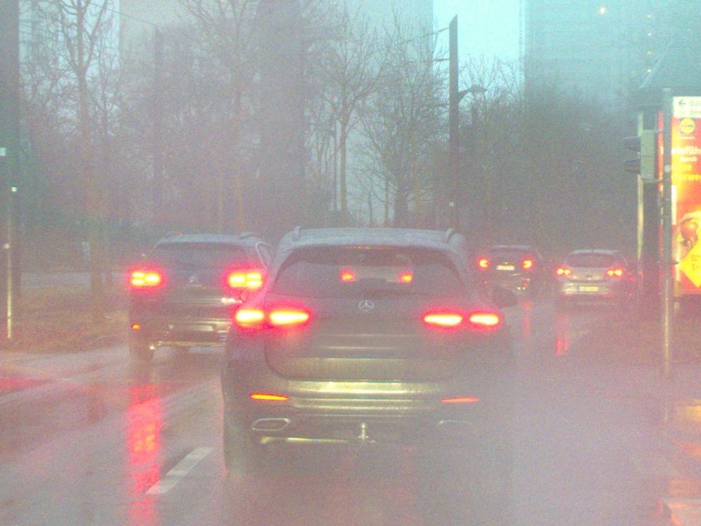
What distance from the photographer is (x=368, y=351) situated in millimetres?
13038

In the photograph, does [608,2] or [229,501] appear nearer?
[229,501]

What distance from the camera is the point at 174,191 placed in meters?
13.0

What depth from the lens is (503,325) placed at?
42.8 ft

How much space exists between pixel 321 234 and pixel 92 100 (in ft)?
60.8

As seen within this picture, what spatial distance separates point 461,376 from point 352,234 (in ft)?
3.46

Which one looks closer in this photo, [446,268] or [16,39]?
[446,268]

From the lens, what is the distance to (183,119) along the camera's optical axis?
12.9 metres

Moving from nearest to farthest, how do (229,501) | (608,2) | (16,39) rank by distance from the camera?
(229,501), (608,2), (16,39)

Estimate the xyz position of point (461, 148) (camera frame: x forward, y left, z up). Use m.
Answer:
(13.02, -0.66, 0.68)

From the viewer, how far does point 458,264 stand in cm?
1300

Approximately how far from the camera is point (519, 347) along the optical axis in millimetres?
13052

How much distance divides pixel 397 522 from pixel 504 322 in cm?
134

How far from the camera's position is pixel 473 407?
13.0 m

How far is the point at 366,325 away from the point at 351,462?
808mm

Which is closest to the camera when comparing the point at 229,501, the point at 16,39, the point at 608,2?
the point at 229,501

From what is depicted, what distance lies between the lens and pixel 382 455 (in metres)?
13.0

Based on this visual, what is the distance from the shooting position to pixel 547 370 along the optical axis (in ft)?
42.8

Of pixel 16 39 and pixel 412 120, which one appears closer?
pixel 412 120

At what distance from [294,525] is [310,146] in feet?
7.31

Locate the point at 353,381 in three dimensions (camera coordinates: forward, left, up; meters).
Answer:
(13.05, -0.02, -0.70)

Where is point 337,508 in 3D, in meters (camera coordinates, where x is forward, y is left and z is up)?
(12.99, 0.07, -1.44)

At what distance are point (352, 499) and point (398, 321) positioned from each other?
1.09 m
